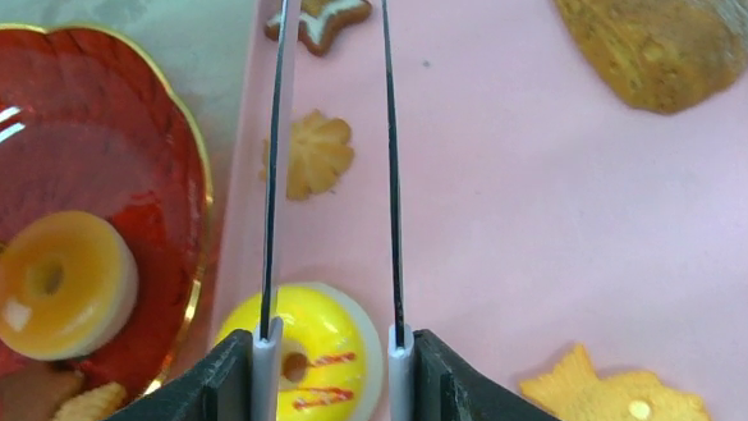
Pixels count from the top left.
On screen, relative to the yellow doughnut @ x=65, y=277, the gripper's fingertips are lower.
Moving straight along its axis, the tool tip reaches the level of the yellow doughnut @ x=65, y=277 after 7.1cm.
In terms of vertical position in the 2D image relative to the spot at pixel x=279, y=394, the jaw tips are further up.
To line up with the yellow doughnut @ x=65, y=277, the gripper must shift left.
